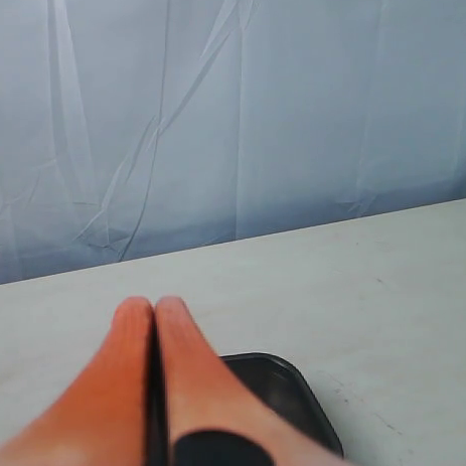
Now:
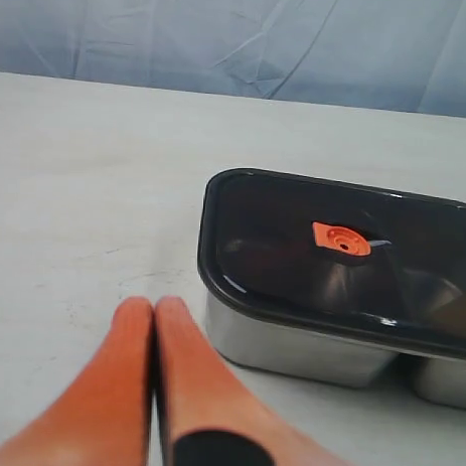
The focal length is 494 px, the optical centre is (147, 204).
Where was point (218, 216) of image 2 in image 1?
hidden
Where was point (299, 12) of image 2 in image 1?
[126, 191]
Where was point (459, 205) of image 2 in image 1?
[256, 357]
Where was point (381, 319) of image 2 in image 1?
out of view
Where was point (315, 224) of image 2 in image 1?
hidden
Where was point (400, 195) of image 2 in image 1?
hidden
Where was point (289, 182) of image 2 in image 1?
hidden
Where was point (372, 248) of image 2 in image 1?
hidden
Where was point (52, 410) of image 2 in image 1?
on the gripper
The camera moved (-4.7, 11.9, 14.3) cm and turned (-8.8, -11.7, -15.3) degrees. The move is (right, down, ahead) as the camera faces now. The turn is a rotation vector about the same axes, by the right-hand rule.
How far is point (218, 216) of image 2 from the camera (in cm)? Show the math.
Same point in image 1: hidden, so can't triangulate
Depth by eye ≈ 31.7 cm
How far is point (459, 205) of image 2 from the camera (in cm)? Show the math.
Same point in image 1: (256, 357)
Lens distortion: small
Corrected for the turn = (256, 357) rotated by (8.8, 11.7, 15.3) degrees = (324, 321)
Disparity in x = 324 - 459 = -135 px
Pixels from centre = 324 - 147 = 177 px
Depth = (focal length × move right - pixels from centre × move ahead) / disparity = (494 × (-4.7) - 177 × 14.3) / (-135) = (-2321.8 - 2531.1) / (-135) = -4852.9 / (-135) = 35.9 cm
